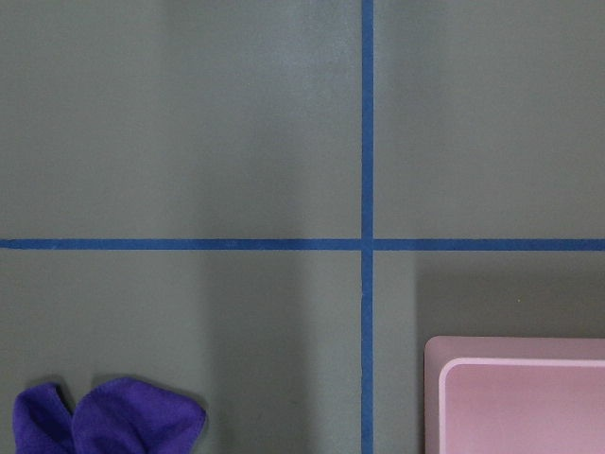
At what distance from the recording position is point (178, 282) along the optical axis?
0.399 metres

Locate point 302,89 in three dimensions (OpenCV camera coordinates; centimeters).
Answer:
(-0.1, -12.2, 39.1)

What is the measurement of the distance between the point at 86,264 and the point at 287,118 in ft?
0.756

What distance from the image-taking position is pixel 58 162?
411 mm

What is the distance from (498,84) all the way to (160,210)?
12.54 inches

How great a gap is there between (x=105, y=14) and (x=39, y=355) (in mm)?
327

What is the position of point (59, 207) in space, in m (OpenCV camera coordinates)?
(-0.230, -0.017, 0.411)

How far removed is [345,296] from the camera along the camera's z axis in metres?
0.384

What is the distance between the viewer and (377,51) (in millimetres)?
385

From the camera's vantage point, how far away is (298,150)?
1.280 feet

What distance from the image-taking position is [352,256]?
0.384m

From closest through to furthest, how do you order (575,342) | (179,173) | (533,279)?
1. (575,342)
2. (533,279)
3. (179,173)

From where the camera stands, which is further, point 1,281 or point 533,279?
point 1,281

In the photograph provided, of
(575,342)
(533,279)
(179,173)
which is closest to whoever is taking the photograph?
(575,342)

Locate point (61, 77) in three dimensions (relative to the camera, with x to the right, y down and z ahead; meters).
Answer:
(-0.229, -0.141, 0.413)

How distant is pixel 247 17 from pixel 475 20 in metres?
0.201

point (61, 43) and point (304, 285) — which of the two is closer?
point (304, 285)

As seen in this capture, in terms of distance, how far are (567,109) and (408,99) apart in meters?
0.133

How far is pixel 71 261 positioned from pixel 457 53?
1.300 feet

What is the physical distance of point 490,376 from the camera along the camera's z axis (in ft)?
1.195

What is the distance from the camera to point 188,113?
40.0 cm

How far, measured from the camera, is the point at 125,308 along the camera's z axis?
1.324 ft
